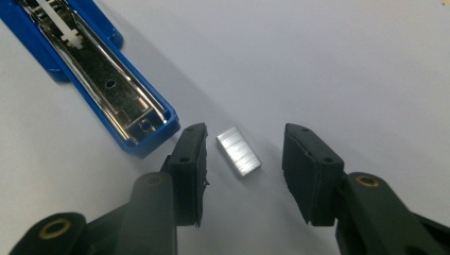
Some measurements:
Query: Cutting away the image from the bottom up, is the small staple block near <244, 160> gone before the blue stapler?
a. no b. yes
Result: b
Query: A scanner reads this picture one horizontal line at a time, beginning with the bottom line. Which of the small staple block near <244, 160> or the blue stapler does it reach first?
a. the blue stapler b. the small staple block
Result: b
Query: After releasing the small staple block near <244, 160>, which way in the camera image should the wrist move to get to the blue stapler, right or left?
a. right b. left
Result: b
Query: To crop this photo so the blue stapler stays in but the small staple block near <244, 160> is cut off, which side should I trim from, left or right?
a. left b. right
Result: b
